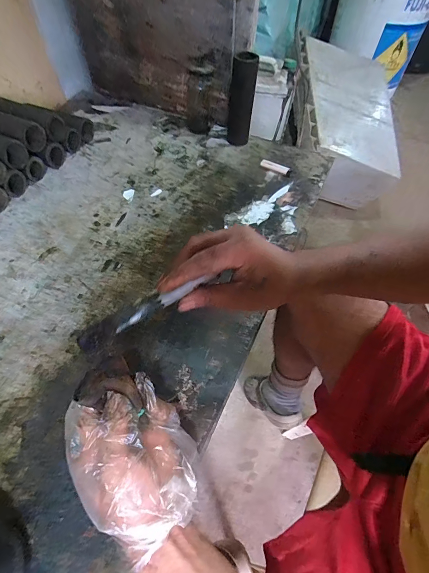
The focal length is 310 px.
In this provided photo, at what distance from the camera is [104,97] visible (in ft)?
2.981

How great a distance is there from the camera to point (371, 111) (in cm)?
117.0

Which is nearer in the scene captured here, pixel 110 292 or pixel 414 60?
pixel 110 292

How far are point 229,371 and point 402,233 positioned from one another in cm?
117.0

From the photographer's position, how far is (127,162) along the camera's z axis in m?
0.750

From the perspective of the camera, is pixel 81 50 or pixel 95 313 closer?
pixel 95 313

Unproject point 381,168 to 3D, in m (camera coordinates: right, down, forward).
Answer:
(0.557, -0.386, 1.078)

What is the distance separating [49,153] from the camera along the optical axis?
693mm

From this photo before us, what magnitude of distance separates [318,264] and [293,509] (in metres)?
0.773

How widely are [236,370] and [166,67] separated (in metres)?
0.759

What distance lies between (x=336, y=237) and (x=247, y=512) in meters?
1.002

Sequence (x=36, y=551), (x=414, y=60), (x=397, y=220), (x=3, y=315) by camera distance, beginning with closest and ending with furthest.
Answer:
(x=36, y=551) < (x=3, y=315) < (x=397, y=220) < (x=414, y=60)

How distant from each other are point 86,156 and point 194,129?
286 mm

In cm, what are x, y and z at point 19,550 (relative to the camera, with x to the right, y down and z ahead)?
(-20.5, 27.7, 30.3)

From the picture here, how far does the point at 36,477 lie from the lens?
353 millimetres

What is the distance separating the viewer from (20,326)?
0.485m

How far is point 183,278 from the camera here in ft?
0.888

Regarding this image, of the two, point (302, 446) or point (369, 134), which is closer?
point (302, 446)

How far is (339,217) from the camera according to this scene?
1.251 m

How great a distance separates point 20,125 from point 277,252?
0.619 meters

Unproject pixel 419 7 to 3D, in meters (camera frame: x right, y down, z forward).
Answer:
(0.792, -1.072, 1.304)

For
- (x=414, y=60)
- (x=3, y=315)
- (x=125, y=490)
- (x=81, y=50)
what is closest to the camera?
(x=125, y=490)

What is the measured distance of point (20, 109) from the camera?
2.204 feet
